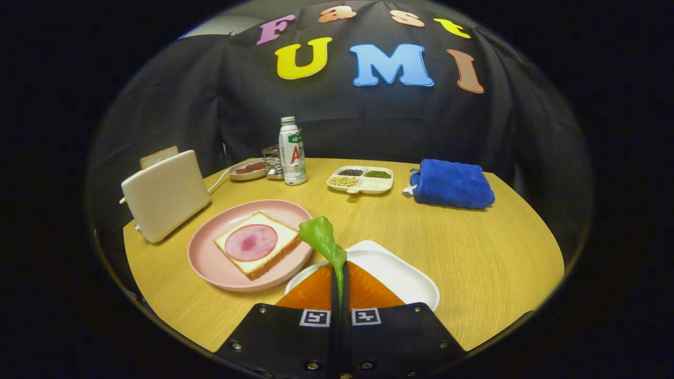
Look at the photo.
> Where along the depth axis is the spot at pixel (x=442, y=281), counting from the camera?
175 mm
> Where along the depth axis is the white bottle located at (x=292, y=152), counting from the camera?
415 mm
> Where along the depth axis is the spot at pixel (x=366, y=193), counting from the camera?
393 mm
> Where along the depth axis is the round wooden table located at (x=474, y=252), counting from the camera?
212 mm
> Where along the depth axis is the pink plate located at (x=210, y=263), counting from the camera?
174 mm
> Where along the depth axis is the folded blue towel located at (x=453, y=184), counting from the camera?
319 mm
